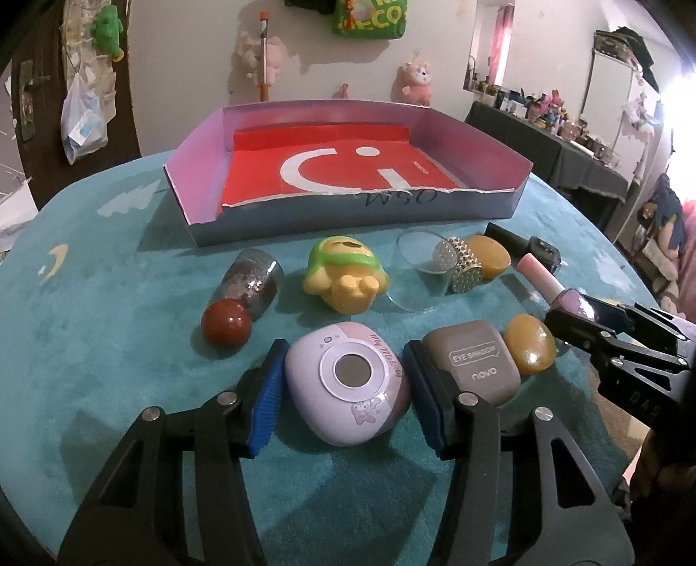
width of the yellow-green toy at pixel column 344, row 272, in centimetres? 4 centimetres
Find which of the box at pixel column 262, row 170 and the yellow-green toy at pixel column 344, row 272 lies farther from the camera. the box
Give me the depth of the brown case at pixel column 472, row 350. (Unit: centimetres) 12 centimetres
